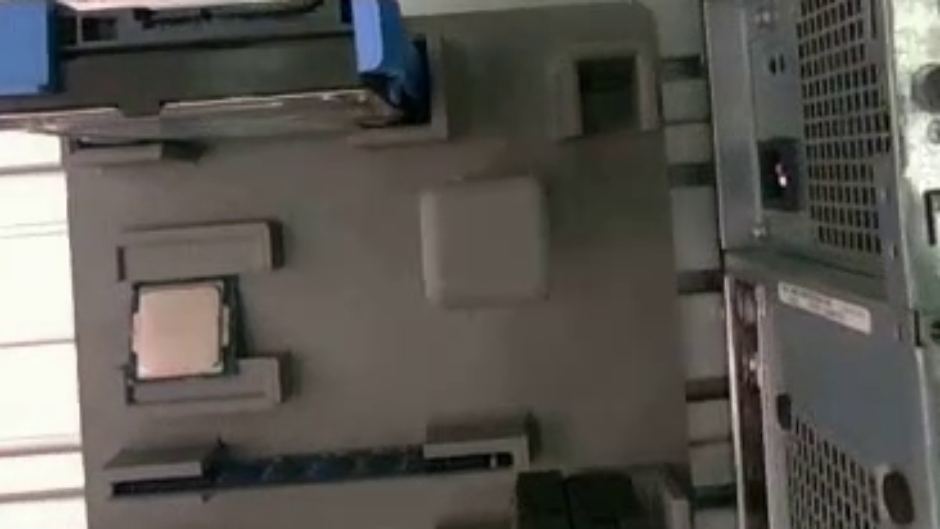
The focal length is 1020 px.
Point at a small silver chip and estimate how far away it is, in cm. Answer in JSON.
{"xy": [181, 322], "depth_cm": 35.7}
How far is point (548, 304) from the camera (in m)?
0.370
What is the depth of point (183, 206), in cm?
36.6
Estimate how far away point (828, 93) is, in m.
0.289
